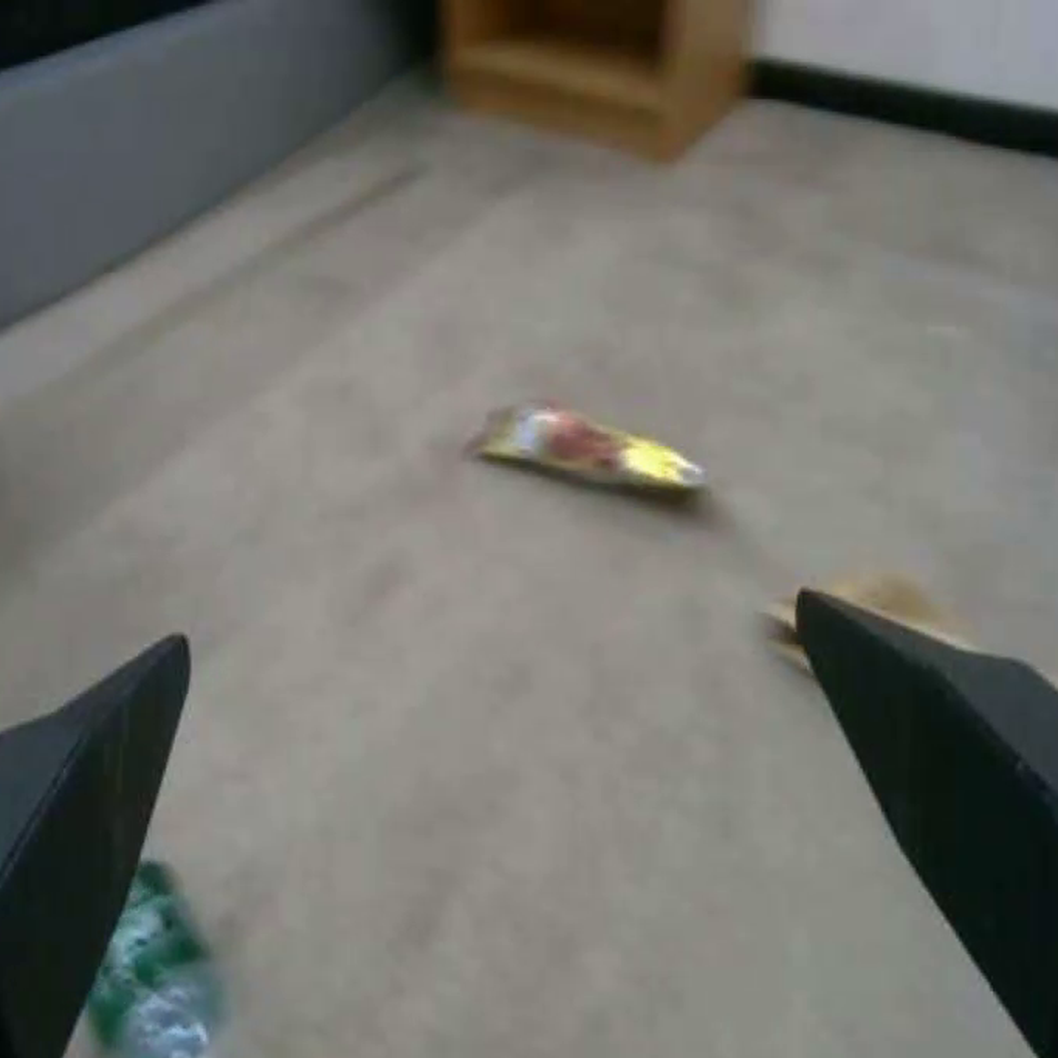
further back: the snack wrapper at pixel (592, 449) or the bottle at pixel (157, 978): The snack wrapper
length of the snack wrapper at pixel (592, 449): 0.190 m
